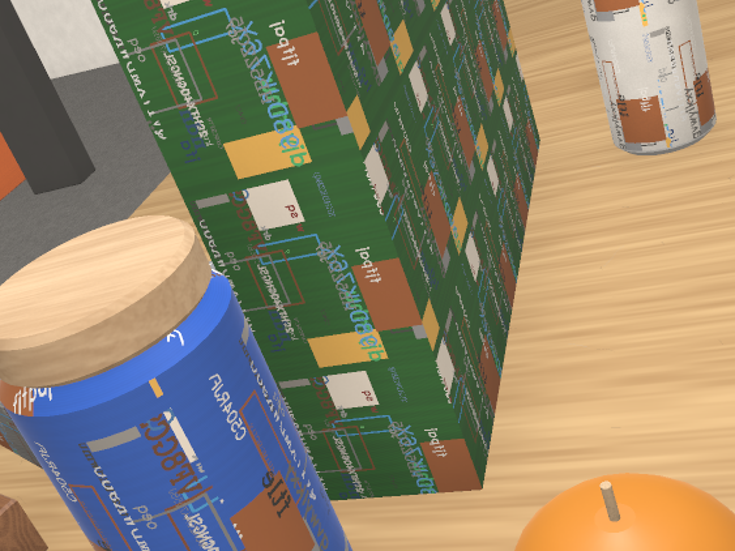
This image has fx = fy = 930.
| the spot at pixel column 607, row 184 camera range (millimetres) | 489 |
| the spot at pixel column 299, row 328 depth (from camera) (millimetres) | 304 |
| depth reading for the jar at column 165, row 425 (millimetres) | 223 |
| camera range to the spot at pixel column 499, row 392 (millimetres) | 369 |
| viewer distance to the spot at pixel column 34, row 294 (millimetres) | 235 |
